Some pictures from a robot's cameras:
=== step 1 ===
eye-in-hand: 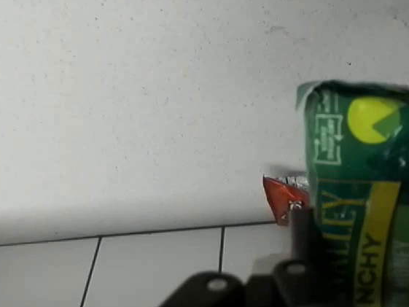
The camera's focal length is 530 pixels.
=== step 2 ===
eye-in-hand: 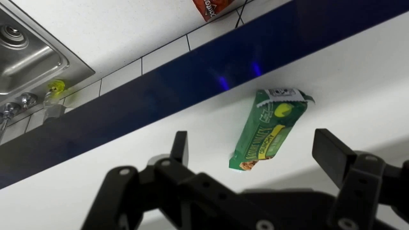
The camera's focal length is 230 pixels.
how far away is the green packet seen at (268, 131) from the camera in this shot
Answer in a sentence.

The range from the camera to the green packet seen at (268, 131) is 21.1 cm.

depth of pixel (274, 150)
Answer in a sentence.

The distance between the lens and pixel (274, 150) is 24.5 cm.

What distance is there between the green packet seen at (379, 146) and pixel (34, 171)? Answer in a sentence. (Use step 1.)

The distance separating the green packet seen at (379, 146) and pixel (34, 171) is roughly 72.4 cm.

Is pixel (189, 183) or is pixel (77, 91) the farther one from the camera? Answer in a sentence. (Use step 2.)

Of the pair pixel (189, 183) and pixel (77, 91), the one farther out is pixel (77, 91).

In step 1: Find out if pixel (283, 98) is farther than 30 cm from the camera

yes

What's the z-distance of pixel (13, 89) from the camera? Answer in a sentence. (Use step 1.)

Pixel (13, 89) is at a depth of 70.0 cm.

